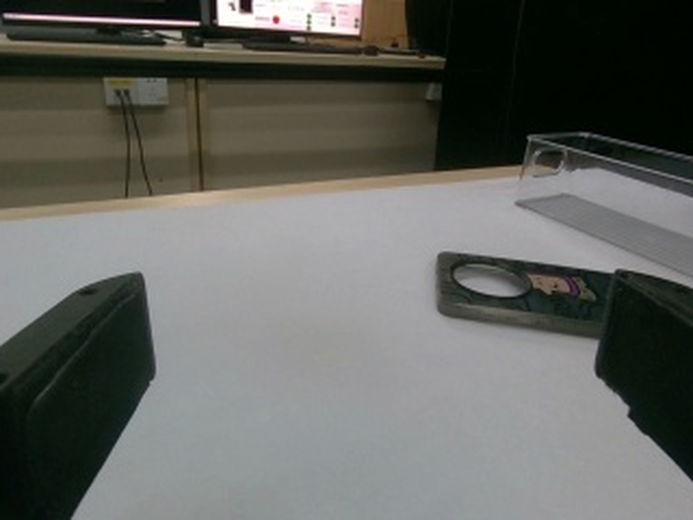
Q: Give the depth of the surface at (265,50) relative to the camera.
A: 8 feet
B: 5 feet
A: B
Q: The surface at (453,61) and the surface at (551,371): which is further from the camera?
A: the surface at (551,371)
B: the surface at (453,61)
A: B
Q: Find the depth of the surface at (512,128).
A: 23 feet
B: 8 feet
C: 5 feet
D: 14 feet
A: C
